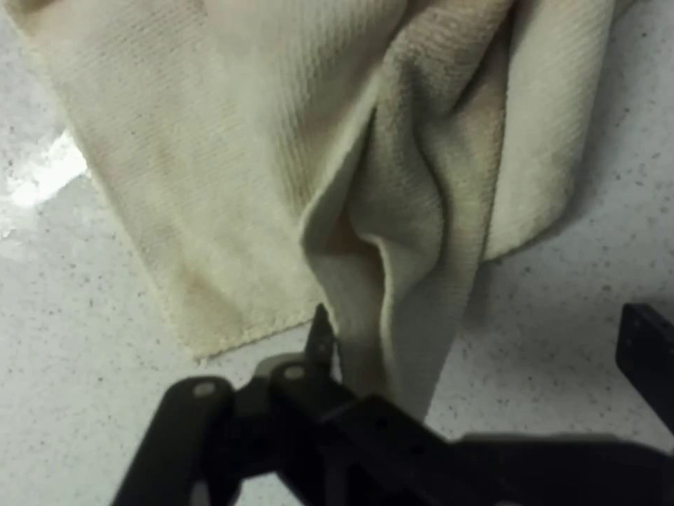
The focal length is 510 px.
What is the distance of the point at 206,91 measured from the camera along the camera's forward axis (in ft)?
0.580

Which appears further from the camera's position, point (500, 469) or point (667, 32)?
point (667, 32)

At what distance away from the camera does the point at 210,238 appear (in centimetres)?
19.2

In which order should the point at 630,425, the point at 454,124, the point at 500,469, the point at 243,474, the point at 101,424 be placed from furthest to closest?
the point at 101,424, the point at 630,425, the point at 454,124, the point at 243,474, the point at 500,469

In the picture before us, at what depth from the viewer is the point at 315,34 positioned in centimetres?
12.6

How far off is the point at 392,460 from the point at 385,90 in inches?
3.66

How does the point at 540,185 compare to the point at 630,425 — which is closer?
the point at 540,185

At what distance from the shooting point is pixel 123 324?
223 millimetres

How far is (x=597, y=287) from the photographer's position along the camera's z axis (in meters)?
0.157

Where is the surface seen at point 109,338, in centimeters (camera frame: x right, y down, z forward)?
(-9.6, 3.6, 22.8)

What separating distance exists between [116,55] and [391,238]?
0.116 metres

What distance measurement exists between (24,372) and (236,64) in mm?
189

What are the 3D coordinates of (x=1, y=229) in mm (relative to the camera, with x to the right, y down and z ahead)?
(-140, -10, 228)

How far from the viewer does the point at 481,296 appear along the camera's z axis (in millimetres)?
169

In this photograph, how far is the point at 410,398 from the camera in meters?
0.143

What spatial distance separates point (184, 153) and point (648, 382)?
16.4cm

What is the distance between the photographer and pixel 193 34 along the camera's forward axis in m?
0.173

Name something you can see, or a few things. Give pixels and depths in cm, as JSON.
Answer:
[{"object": "towel", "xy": [193, 175], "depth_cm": 18.7}]
